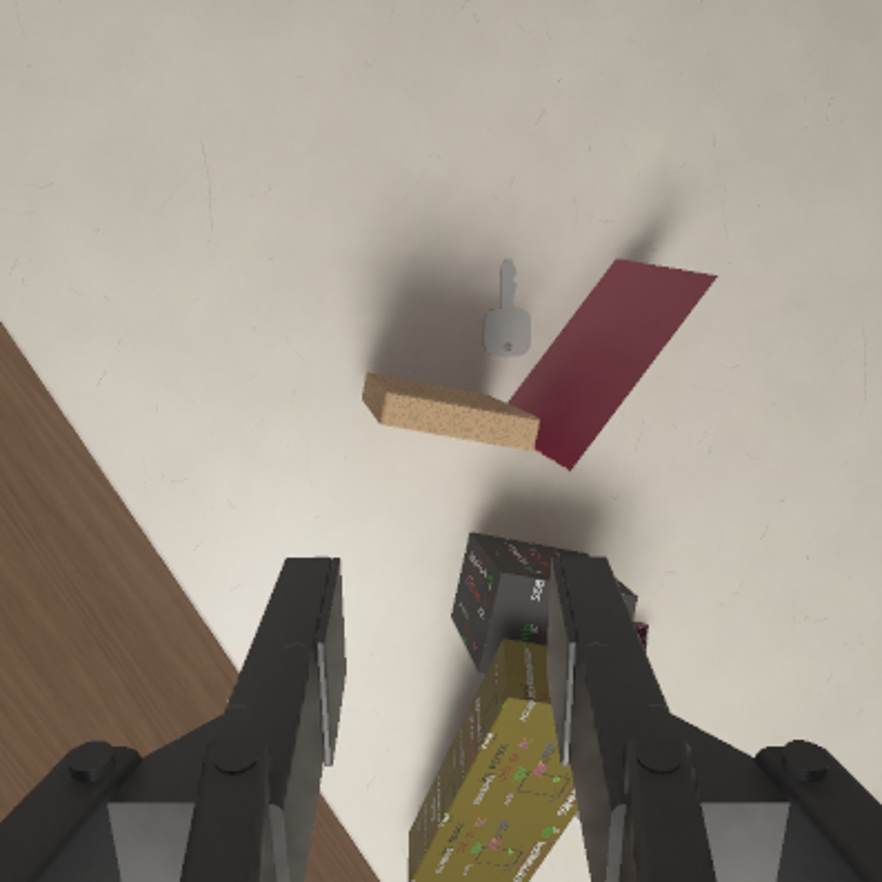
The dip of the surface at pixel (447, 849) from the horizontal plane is 33°.
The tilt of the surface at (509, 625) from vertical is 90°.
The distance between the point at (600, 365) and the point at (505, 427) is 2.9 inches.
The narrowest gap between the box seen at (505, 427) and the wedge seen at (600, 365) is 0.2 inches.
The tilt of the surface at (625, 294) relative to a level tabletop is 78°.
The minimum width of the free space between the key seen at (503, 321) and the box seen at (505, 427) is 0.7 inches.
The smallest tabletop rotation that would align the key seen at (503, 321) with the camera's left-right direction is 89°.
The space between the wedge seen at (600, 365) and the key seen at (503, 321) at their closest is 0.3 inches.
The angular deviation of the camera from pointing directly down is 12°.
